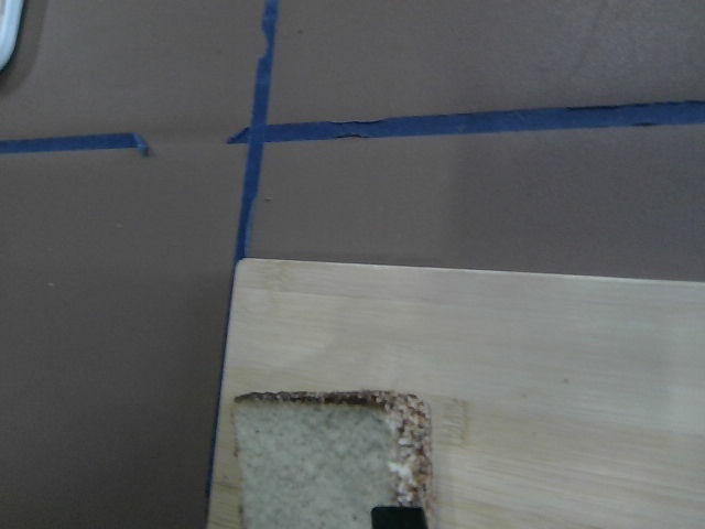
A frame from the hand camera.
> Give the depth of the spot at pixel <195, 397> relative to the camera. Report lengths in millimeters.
270 millimeters or so.
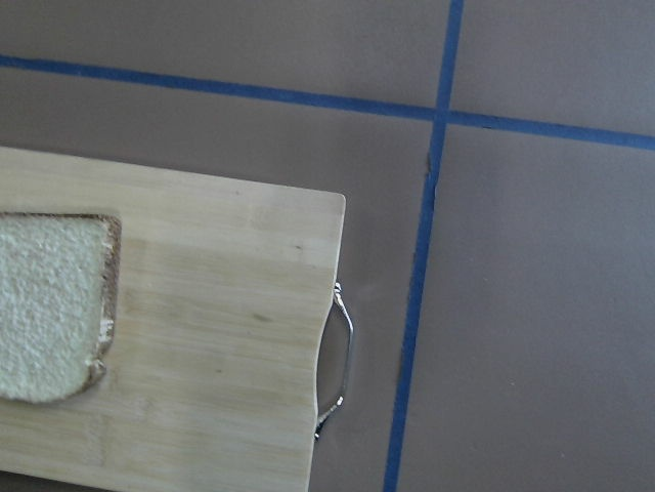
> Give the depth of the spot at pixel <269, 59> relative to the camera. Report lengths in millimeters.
372 millimeters or so.
